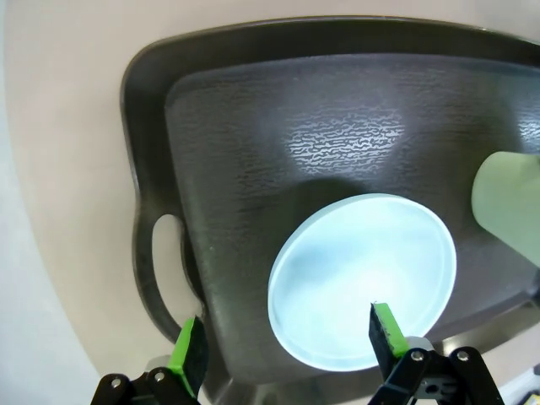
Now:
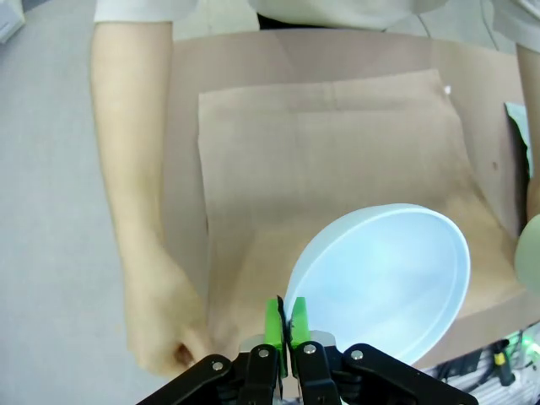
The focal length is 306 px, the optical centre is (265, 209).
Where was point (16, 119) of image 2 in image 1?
out of view
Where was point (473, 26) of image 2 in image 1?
out of view
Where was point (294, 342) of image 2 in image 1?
on the gripper
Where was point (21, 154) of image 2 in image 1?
out of view
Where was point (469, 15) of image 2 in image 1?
out of view
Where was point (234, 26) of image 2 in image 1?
out of view
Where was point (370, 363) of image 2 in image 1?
on the gripper
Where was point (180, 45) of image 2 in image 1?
out of view
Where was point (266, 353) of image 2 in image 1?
on the gripper
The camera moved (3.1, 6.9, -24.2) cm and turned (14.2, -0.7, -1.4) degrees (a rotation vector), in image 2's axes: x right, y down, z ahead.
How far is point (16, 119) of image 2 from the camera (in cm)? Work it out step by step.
In image 1: out of view, so can't triangulate
Depth ≈ 103.8 cm
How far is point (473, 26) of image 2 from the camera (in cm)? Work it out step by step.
In image 1: out of view, so can't triangulate
Depth ≈ 122.0 cm
